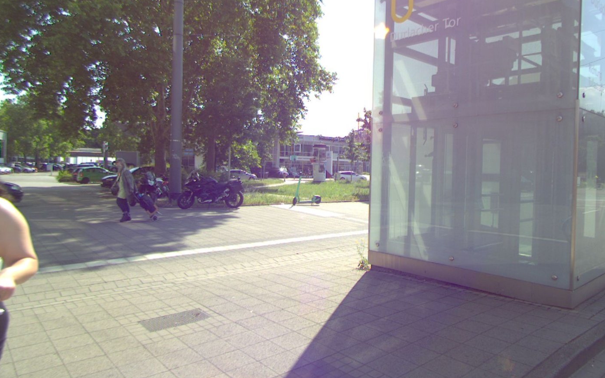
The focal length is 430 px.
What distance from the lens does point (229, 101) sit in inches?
680

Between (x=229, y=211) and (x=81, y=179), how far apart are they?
31.7 m

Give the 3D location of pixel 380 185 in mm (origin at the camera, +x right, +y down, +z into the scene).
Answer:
(1179, -48, 6466)

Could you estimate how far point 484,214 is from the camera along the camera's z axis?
526cm

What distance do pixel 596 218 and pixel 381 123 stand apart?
2961mm

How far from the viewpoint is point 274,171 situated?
68.3 m

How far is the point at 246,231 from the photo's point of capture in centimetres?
968

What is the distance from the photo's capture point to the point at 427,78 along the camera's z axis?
5.81 m

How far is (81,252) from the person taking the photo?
7228 millimetres

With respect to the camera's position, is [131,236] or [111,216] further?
[111,216]

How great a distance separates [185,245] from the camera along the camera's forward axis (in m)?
8.04

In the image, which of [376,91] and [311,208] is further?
[311,208]

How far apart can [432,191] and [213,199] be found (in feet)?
31.0

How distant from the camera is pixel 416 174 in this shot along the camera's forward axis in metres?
5.97

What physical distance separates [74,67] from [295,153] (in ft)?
196

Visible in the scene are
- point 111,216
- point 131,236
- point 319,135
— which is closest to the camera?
point 131,236

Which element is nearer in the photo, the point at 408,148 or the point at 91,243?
the point at 408,148

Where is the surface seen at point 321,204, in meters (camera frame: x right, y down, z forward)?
(0.73, 0.54, 15.92)

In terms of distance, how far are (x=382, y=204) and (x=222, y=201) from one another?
9.00 metres

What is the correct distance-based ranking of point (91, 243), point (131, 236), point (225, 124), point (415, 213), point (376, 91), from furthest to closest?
point (225, 124)
point (131, 236)
point (91, 243)
point (376, 91)
point (415, 213)

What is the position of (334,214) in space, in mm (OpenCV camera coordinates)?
(980, 745, 13184)

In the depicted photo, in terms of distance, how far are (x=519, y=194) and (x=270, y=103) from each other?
32253 mm

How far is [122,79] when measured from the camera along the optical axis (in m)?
19.1
